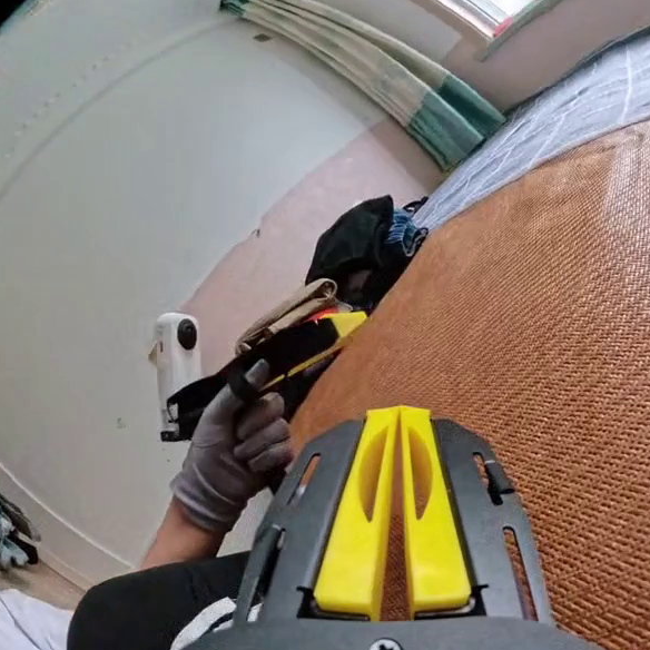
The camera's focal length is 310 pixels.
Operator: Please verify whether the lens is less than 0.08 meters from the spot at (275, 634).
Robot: yep
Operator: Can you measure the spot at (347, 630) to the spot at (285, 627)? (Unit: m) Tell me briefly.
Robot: Estimated: 0.012 meters.
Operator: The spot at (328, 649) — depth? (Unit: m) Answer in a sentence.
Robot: The camera is 0.033 meters from the spot at (328, 649).
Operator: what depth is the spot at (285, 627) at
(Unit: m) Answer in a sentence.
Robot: I'd estimate 0.038 meters.
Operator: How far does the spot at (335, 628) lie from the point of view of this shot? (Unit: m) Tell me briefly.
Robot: About 0.037 meters from the camera.
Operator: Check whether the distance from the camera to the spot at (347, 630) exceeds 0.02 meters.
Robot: yep
